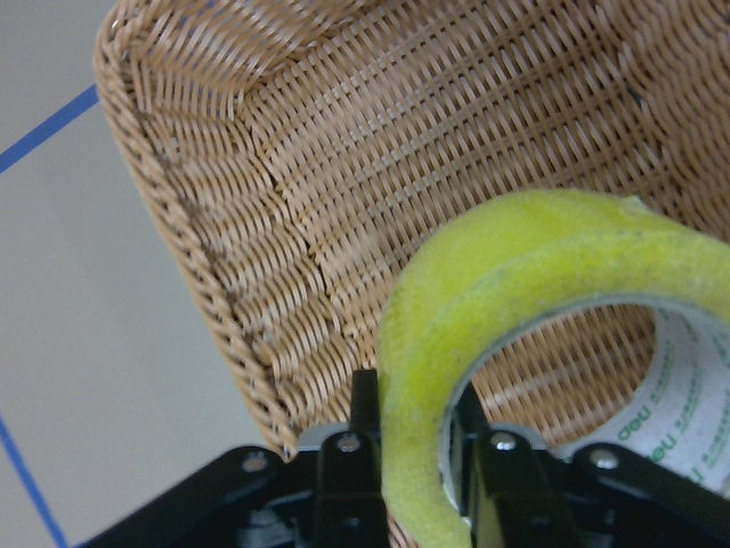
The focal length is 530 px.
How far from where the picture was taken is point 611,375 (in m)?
0.25

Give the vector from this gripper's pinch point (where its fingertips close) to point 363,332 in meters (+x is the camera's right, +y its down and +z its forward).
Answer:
(-0.017, -0.007, 0.122)

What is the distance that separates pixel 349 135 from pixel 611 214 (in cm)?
16.7

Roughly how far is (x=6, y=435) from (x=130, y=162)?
0.26 m

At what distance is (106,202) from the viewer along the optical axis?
322mm

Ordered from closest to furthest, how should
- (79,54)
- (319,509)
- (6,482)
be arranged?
1. (319,509)
2. (79,54)
3. (6,482)

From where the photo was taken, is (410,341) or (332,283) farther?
(332,283)

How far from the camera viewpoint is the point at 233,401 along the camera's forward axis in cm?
32.1

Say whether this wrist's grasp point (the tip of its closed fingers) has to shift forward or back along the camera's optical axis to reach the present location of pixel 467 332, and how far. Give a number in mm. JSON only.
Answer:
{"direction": "back", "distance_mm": 33}

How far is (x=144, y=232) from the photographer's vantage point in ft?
1.05

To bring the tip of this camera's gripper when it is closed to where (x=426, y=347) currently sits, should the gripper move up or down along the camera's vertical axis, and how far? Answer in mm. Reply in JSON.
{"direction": "up", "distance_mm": 21}

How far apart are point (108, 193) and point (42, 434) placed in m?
0.17

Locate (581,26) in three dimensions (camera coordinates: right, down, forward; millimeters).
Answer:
(94, -111, 241)

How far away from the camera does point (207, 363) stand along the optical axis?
32.1 cm

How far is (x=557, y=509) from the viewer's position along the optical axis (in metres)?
0.08

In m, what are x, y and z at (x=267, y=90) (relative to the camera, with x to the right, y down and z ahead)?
(-0.055, -0.094, 0.276)

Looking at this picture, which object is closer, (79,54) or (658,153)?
(658,153)

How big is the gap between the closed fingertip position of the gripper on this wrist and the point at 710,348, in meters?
0.09

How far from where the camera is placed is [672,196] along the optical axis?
0.780 ft

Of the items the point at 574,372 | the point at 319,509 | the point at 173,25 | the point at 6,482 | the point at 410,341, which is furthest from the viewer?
the point at 6,482

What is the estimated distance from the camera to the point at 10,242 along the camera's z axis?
34.1 centimetres

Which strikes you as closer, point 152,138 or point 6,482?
point 152,138

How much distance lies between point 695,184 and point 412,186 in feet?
0.41

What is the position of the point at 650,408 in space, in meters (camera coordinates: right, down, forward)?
(0.101, 0.050, 0.194)

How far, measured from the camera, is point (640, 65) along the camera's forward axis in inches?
9.16

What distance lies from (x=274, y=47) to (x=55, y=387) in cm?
26.0

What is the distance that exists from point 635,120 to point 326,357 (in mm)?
182
